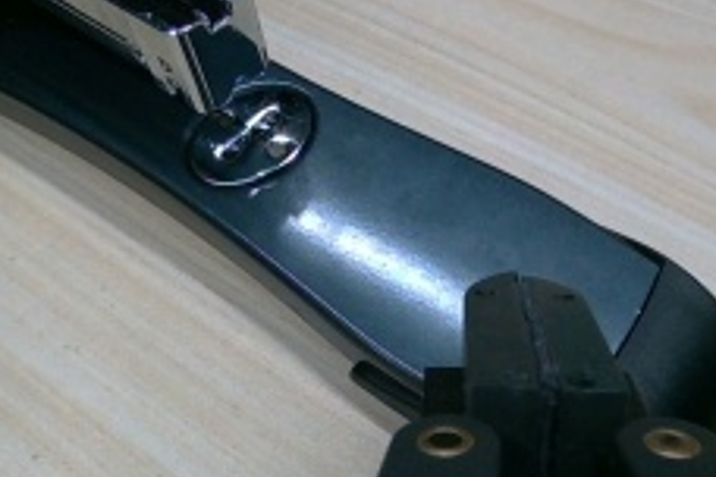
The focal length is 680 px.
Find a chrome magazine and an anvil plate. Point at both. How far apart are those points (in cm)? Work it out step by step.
Chrome magazine: at (136, 4), depth ~ 12.2 cm
Anvil plate: at (249, 139), depth ~ 13.3 cm
Difference in the image plane ~ 2.8 cm
Depth difference = 13.3 - 12.2 = 1.1 cm
Total distance = sqrt(difference in the image plane**2 + depth difference**2) = sqrt(2.8**2 + 1.1**2) = 3.0 cm
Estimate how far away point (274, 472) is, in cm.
11.9
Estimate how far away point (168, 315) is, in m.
0.134
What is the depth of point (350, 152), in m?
0.134
